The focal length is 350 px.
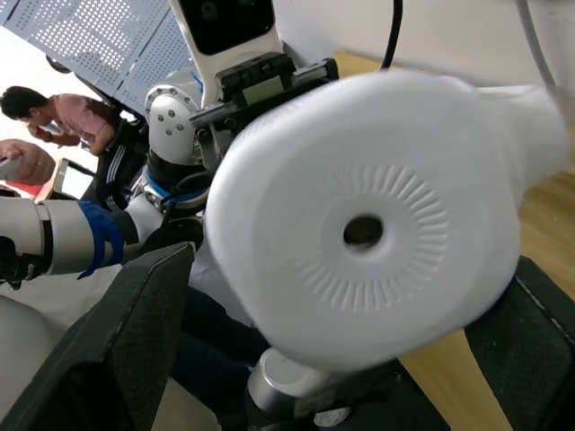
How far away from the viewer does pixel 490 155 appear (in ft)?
0.217

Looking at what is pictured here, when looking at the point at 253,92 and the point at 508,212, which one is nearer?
the point at 508,212

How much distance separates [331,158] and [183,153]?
231 millimetres

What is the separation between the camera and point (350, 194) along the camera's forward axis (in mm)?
69

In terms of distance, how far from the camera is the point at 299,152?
6.4cm

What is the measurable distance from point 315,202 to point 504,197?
0.037 metres

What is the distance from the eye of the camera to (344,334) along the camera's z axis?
7.3cm

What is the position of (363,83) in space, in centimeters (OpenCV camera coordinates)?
(1.4, -2.4, 6.6)

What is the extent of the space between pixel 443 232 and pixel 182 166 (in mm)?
250

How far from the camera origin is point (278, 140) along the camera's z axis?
0.065 meters

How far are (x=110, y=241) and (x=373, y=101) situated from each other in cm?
30.5

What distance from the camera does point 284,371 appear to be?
1.404ft

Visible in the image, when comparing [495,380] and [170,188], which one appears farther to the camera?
[170,188]

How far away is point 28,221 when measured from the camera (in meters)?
0.270

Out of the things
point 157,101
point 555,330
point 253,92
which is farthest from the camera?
point 157,101

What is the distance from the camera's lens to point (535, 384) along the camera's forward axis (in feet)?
0.209

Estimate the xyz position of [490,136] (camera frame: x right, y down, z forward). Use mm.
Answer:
(38, -15, 66)

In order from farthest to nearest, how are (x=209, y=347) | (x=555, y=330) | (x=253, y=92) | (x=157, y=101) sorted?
(x=209, y=347), (x=157, y=101), (x=253, y=92), (x=555, y=330)

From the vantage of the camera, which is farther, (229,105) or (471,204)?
(229,105)

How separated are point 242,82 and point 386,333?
11.6cm

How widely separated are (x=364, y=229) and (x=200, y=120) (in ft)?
0.350

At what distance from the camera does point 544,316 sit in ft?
0.206

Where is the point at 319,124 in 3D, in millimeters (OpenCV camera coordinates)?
(5, -16, 64)
